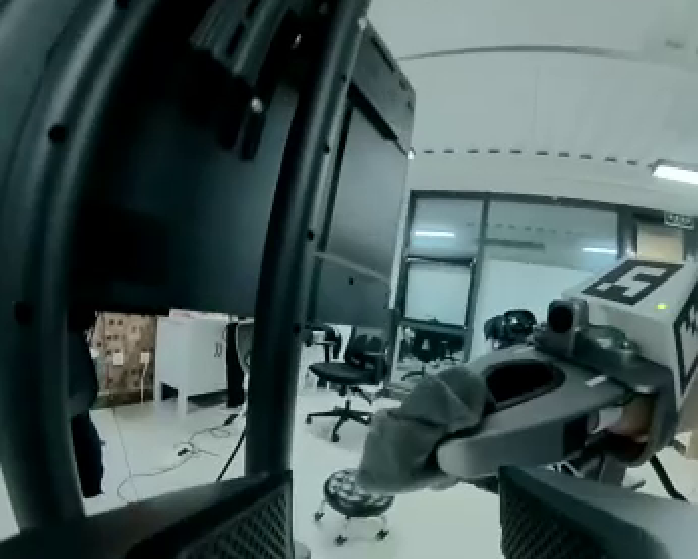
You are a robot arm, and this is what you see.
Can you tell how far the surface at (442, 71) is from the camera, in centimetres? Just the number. 199.0
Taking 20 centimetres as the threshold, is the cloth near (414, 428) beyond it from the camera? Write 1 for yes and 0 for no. 0
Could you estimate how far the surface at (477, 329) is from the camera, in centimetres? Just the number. 332.2
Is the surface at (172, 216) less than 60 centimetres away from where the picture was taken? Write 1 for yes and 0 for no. 1
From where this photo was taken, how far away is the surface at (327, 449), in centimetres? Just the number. 206.9
